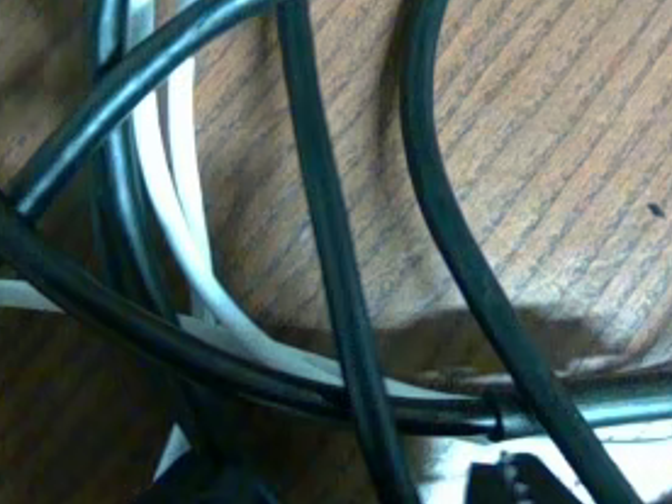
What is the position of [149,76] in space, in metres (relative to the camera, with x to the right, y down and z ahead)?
(-0.021, -0.020, 0.090)

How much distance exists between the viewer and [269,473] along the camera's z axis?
0.360ft

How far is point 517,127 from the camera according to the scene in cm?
11.8

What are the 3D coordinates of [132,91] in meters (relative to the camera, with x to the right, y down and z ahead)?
(-0.023, -0.018, 0.090)

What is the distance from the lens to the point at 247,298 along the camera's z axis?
0.361 feet

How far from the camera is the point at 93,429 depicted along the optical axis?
10.6 cm

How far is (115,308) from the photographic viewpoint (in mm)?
90

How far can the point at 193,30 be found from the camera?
0.297 ft

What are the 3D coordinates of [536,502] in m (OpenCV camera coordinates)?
(0.021, 0.026, 0.081)

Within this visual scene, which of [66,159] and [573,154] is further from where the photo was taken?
[573,154]

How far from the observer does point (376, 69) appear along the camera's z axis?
0.114m

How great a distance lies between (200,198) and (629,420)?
68 millimetres

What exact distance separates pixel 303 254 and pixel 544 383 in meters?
0.037

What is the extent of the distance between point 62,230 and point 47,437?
27 mm

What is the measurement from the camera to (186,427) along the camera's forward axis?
0.339ft

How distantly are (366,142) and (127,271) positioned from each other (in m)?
0.039

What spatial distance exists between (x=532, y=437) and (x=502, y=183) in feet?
0.121

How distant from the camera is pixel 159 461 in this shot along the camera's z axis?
10.7cm

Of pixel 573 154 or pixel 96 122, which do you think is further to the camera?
pixel 573 154

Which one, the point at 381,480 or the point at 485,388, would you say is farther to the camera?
the point at 485,388
